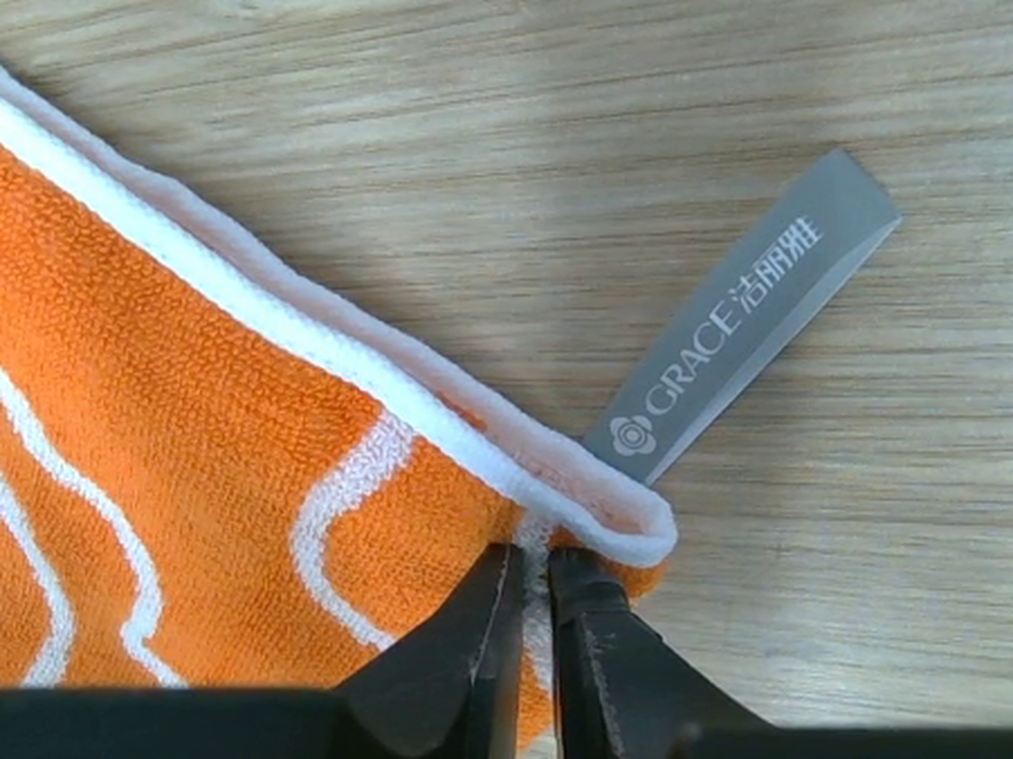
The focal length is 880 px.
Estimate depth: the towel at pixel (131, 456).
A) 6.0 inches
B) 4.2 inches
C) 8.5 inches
A
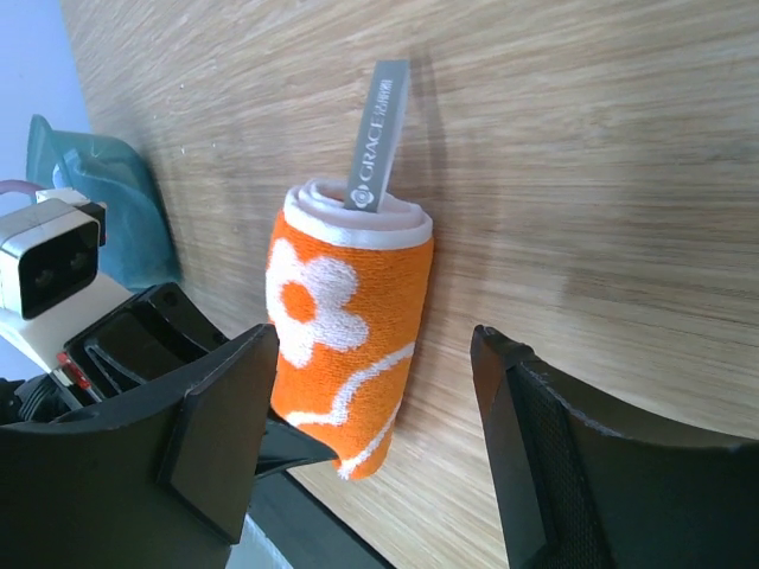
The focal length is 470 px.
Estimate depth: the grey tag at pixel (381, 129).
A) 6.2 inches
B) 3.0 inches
A
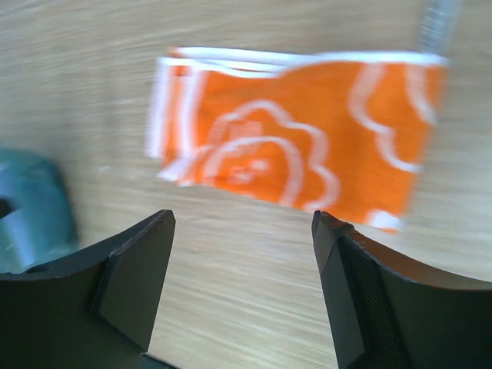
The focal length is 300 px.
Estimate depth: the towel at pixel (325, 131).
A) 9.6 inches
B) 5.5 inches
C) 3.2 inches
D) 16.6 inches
A
